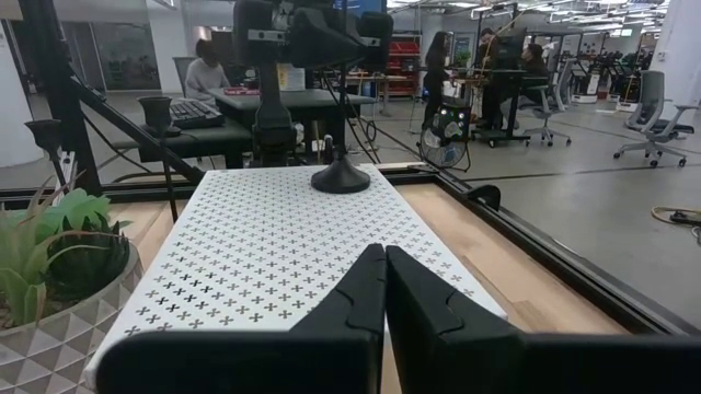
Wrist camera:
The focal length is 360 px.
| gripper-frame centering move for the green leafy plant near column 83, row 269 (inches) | 7.4 to the left, then 2.8 down |
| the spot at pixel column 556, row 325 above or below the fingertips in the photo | below |
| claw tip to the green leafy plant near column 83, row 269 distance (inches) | 9.0 |
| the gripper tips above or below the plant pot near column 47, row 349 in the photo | above |
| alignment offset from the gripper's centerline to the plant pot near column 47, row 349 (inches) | 7.8 to the left, then 4.2 down |
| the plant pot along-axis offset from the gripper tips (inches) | 2.9 |
